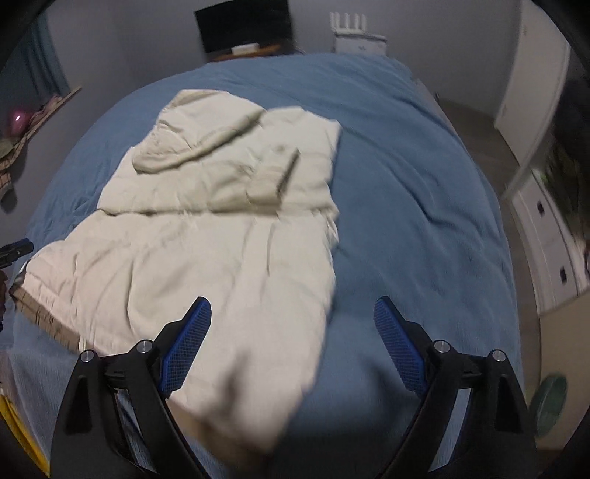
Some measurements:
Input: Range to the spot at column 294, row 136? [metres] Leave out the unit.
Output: 0.432
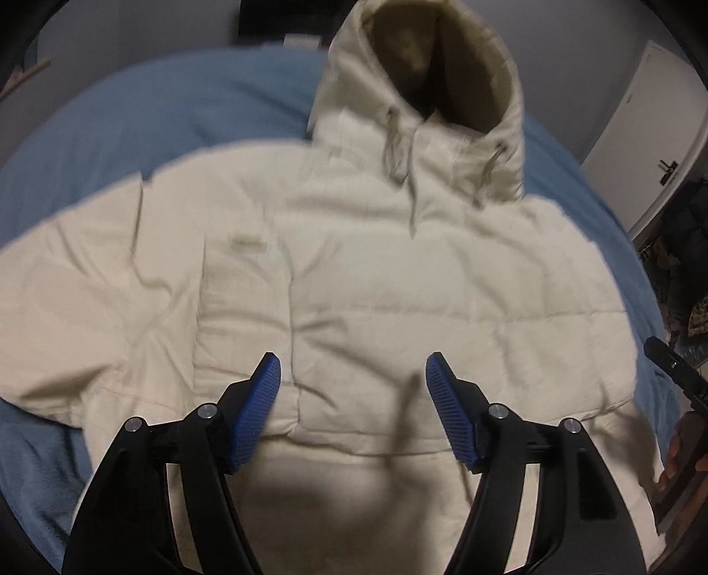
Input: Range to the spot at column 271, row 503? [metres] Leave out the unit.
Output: 0.101
